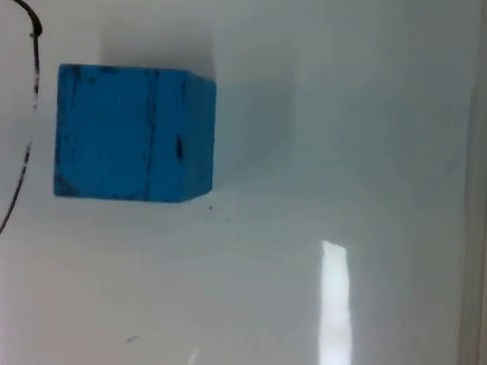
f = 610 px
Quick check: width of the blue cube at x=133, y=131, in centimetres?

A gripper closing on the blue cube at x=133, y=131 needs an opening of about 6.5 cm.

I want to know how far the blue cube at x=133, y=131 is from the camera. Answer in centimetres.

Measured from the camera, the blue cube at x=133, y=131 is 23.1 cm away.

